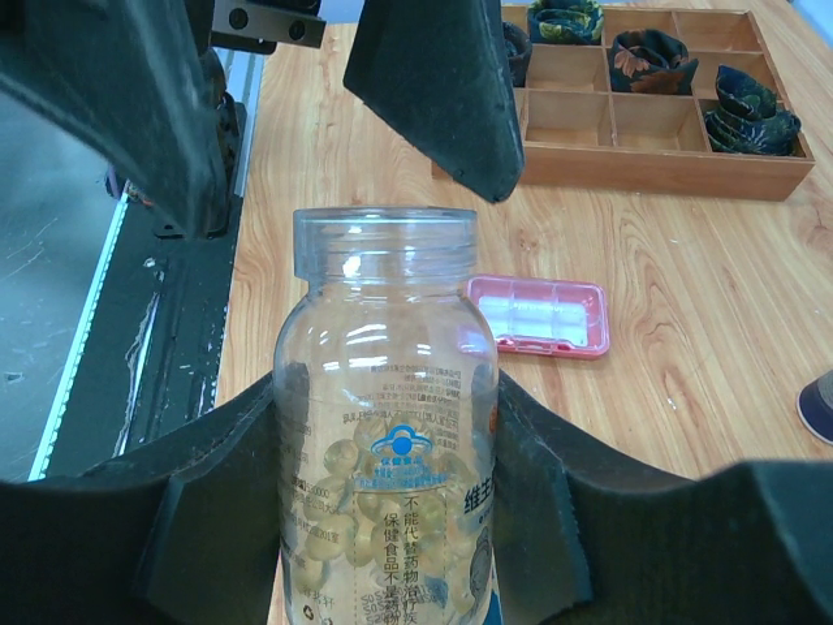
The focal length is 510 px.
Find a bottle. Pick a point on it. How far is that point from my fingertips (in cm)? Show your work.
Where the fingertips would meet: pixel (390, 376), depth ≈ 14.9 cm
Bottle: pixel (385, 357), depth ≈ 9.3 cm
Ahead = object depth − fingertip depth = 9.3 − 14.9 = -5.6 cm
Right of the fingertips ≈ 0.2 cm
Down from the fingertips ≈ -1.1 cm
Straight-line distance = √(ahead² + right² + down²) = √((-5.6)² + 0.2² + (-1.1)²) = 5.7 cm
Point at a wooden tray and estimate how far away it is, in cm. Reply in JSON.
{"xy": [574, 120], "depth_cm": 54.1}
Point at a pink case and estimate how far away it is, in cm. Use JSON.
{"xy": [542, 318], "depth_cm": 41.6}
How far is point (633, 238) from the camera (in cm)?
46.9
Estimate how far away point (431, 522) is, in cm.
9.9
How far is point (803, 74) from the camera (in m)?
0.59
